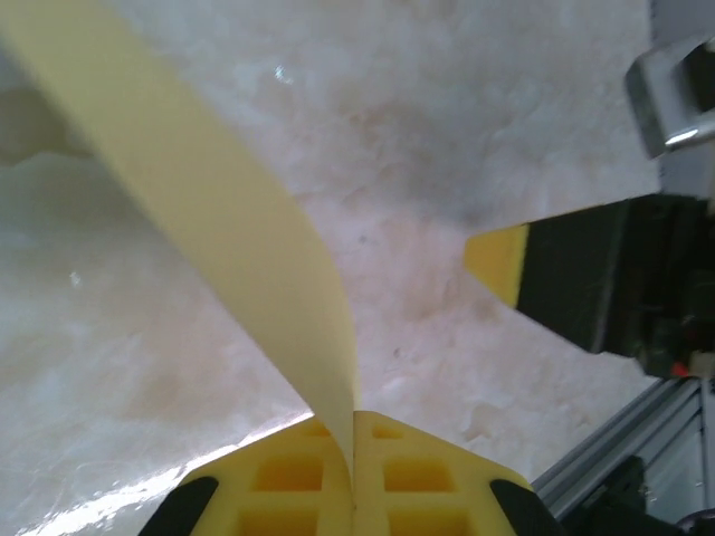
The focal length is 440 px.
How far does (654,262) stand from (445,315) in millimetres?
150

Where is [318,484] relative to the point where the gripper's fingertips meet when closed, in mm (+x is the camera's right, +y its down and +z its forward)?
(-6, 1, -22)

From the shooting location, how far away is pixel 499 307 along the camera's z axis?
32.4 centimetres

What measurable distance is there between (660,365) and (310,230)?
159mm

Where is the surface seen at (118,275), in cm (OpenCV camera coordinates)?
(-9.4, 0.1, 17.7)

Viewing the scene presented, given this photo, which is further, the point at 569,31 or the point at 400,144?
the point at 569,31

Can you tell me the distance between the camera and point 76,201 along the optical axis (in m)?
0.167

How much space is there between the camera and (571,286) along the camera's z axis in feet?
0.528

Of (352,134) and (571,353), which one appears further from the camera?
(571,353)

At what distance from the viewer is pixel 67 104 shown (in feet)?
0.534

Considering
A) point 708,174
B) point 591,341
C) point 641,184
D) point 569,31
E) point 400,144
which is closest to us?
point 591,341

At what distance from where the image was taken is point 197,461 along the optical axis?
196mm

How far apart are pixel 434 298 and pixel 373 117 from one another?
0.117m

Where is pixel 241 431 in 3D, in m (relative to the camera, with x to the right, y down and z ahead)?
(-0.051, 0.076, 0.208)

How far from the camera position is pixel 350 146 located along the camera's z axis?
0.795 feet

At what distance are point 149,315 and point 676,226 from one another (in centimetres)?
19.9

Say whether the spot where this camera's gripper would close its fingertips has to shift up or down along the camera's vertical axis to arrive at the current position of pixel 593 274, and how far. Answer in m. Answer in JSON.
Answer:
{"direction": "up", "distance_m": 0.033}

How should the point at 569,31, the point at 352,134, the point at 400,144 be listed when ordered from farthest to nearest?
1. the point at 569,31
2. the point at 400,144
3. the point at 352,134

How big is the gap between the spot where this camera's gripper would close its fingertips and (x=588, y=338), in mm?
109

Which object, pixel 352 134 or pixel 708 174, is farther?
pixel 708 174

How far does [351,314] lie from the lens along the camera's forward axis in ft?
0.799

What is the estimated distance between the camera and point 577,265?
159 mm

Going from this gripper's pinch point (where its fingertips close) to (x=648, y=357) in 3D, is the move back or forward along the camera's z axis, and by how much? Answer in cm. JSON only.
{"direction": "forward", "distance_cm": 6.0}

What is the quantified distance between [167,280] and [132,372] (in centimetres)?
4.0

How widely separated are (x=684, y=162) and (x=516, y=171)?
0.339 m

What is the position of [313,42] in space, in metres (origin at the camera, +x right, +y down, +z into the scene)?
(-0.019, -0.119, 0.228)

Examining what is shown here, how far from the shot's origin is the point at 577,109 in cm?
38.9
